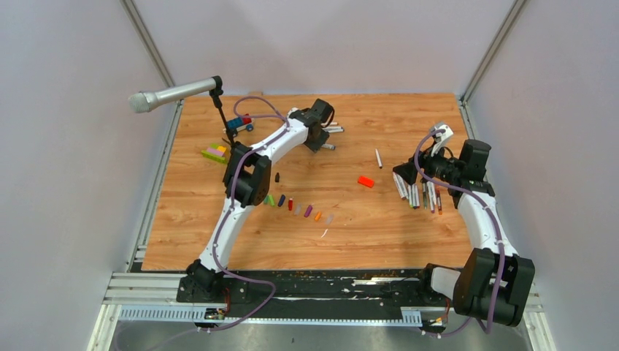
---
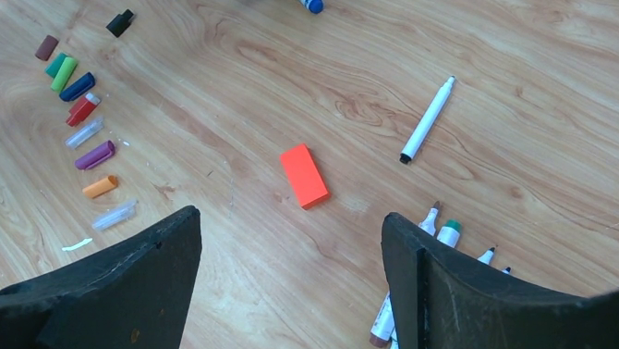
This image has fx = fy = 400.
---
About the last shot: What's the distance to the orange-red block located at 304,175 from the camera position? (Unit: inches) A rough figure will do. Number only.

13

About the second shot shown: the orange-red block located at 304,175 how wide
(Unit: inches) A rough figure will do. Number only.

1

